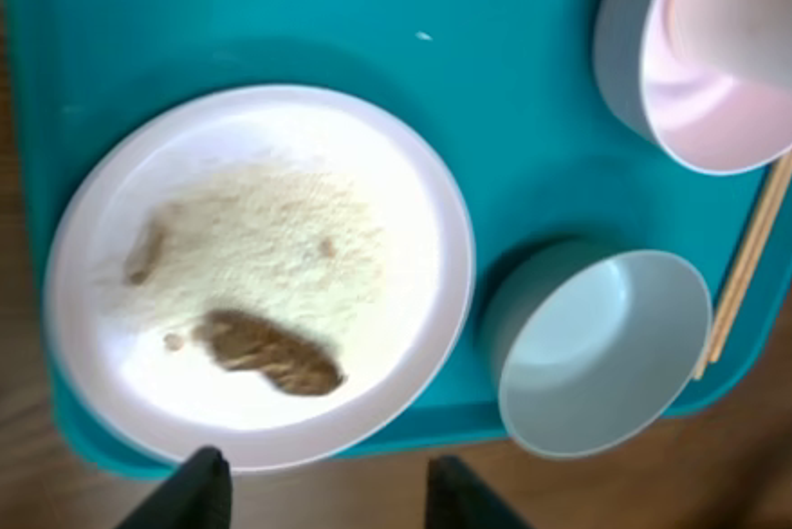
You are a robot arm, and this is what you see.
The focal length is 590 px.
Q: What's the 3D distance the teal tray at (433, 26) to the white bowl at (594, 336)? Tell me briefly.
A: Somewhere around 0.205 m.
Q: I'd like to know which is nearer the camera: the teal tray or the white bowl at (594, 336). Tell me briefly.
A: The teal tray.
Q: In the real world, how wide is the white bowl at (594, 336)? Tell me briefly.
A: Somewhere near 0.119 m.
